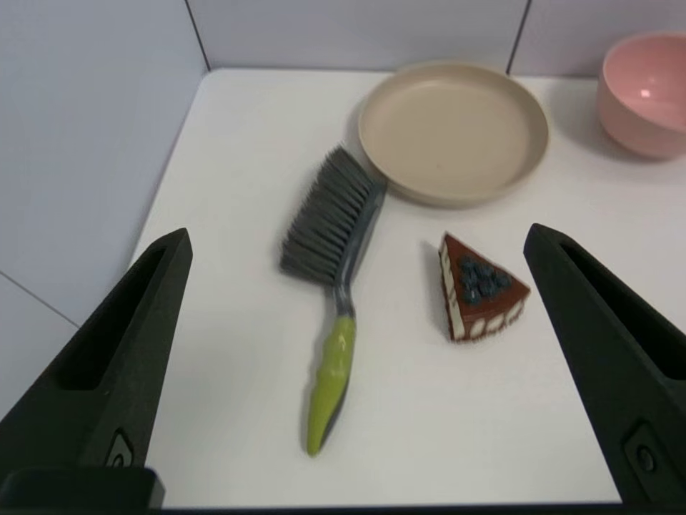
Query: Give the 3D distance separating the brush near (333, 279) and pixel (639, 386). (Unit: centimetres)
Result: 35.9 centimetres.
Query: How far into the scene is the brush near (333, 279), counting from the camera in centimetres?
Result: 43.5 centimetres.
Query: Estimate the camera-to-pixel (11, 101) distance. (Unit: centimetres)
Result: 32.2 centimetres.
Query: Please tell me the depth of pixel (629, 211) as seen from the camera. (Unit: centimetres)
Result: 48.3 centimetres.
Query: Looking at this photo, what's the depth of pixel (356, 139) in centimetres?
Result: 55.5 centimetres.
